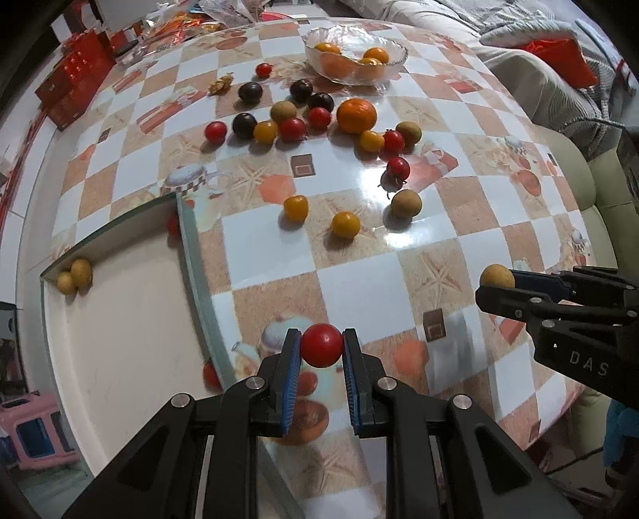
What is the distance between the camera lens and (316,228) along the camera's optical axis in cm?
19.5

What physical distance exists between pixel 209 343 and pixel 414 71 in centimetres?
42.1

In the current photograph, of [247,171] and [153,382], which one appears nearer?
[153,382]

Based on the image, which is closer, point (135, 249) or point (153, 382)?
point (153, 382)

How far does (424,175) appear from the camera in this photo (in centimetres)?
21.4

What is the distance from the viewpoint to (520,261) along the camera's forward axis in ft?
0.669

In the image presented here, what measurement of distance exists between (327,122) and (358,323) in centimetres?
18.6

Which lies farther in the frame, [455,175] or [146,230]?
[455,175]

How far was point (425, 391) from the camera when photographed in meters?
0.174

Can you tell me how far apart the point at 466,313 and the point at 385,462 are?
14.8cm

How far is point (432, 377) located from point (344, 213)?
0.494ft

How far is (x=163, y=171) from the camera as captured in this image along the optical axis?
0.199 metres

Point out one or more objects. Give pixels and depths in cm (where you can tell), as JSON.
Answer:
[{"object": "glass bowl", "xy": [393, 66]}, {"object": "white tray", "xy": [119, 339], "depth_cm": 15.8}, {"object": "glossy checked tablecloth", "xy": [259, 239], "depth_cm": 19.0}, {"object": "smooth red cherry tomato", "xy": [321, 343], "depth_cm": 10.8}]

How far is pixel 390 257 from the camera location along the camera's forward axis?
0.634 feet

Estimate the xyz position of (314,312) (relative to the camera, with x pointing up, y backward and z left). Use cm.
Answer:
(-2.9, -18.1, 0.6)

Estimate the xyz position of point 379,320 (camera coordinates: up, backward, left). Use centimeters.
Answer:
(-3.7, -18.3, -4.4)

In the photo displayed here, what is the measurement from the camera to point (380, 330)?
0.181 meters

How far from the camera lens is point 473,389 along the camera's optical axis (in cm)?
17.5
